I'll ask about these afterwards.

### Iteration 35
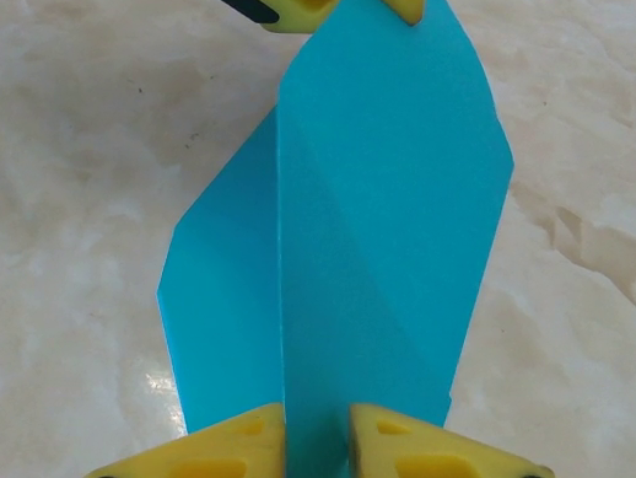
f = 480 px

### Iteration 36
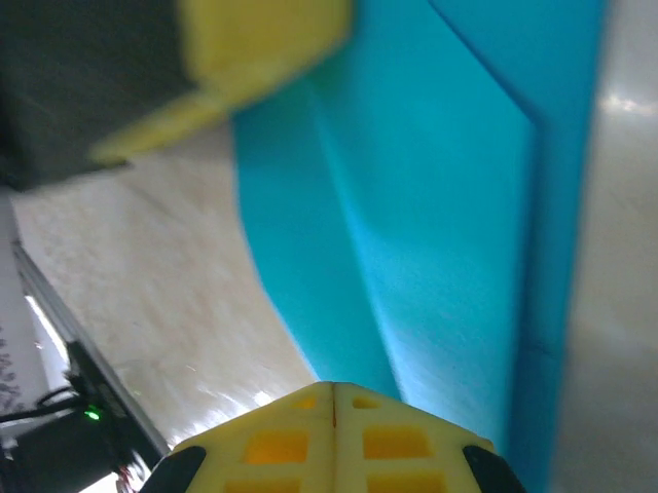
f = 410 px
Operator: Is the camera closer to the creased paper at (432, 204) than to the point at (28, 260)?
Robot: Yes.
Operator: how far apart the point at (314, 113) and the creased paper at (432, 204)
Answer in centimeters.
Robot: I'd say 4.0 cm.
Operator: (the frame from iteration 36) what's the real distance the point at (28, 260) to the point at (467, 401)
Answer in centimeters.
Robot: Just about 52.6 cm.
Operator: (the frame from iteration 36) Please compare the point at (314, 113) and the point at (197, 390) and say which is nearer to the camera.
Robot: I'd say the point at (314, 113).
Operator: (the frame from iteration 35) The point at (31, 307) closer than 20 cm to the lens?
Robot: Yes.
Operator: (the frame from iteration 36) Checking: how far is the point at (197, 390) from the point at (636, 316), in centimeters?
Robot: Around 19.1 cm.
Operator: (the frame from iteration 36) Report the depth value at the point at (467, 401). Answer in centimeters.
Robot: That's 9.3 cm.
